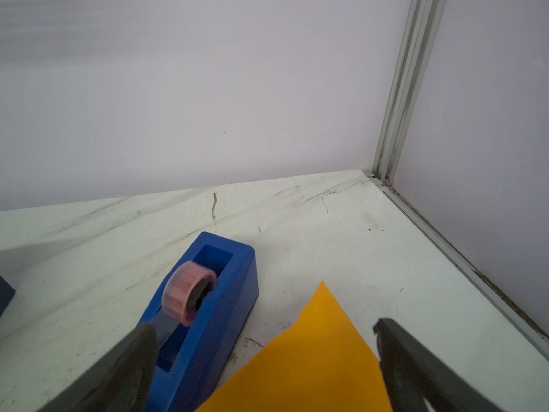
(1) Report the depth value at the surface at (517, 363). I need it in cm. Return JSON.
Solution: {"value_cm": 20.4}
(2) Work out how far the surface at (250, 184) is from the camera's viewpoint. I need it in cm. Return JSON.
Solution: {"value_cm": 41.2}
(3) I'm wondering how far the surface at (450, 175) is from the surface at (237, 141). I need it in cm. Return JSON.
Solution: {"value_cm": 32.2}
